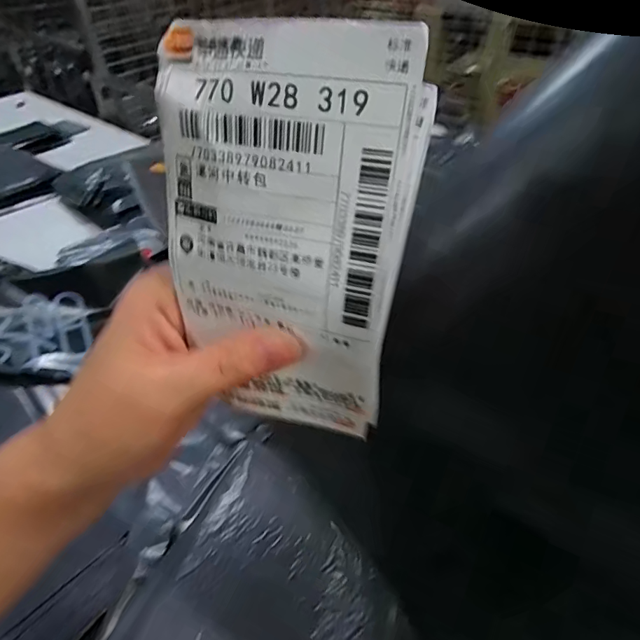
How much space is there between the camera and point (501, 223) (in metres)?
0.18

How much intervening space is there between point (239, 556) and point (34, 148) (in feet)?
5.96

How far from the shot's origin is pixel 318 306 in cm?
14.3

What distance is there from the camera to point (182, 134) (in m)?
0.13

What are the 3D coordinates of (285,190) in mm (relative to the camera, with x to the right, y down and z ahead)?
(-10, -38, 131)

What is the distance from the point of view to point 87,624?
0.57 meters

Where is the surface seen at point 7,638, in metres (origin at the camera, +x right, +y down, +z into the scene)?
(-0.397, 0.404, 0.573)

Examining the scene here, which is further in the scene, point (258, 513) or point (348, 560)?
point (258, 513)

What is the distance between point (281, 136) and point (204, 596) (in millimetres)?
519

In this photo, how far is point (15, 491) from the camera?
181 mm

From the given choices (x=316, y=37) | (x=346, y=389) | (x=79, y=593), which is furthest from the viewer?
(x=79, y=593)

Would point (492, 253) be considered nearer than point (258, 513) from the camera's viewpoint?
Yes

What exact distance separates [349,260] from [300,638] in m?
0.47

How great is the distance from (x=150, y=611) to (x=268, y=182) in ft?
1.75

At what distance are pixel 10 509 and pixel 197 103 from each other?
17.6cm

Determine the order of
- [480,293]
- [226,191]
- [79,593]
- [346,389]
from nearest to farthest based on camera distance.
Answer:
[226,191] → [346,389] → [480,293] → [79,593]

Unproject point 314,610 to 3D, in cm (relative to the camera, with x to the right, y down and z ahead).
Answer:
(-0.5, 30.2, 47.0)

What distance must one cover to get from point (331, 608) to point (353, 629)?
0.097 feet

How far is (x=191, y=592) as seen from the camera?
49.4 centimetres

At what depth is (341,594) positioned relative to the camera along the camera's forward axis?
18.68 inches

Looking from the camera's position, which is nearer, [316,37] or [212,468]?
[316,37]

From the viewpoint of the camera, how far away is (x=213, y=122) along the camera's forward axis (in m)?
0.13

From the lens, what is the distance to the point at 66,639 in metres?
0.57
